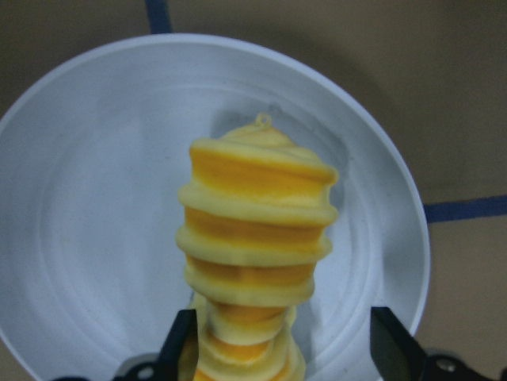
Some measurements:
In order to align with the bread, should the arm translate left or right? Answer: left
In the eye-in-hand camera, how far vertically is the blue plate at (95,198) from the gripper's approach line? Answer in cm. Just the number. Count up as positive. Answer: 5.2
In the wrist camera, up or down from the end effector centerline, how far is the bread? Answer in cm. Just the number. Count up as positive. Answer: 4.7
